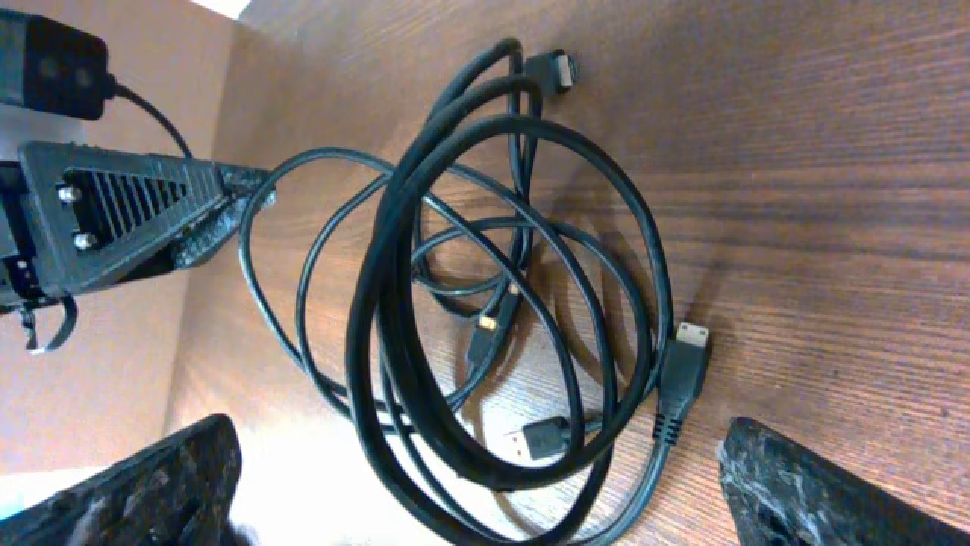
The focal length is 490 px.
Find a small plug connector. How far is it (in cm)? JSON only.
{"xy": [688, 349], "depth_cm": 17.8}
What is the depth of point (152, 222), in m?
0.221
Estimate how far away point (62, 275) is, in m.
0.214
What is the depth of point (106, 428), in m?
0.829
